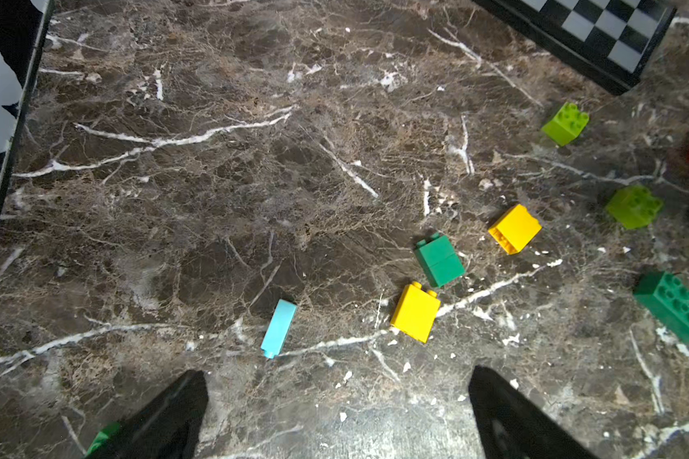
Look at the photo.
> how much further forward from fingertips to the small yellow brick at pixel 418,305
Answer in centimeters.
13.0 centimeters
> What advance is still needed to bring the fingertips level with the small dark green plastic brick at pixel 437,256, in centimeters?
16.0 centimeters
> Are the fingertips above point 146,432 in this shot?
yes
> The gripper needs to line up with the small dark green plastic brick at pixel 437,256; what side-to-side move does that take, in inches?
3.9 inches to the right
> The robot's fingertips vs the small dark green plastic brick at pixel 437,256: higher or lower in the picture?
lower
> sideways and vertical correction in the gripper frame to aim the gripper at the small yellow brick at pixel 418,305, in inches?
3.1 inches to the right, then 3.4 inches down
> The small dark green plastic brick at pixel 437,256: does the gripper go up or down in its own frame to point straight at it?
down
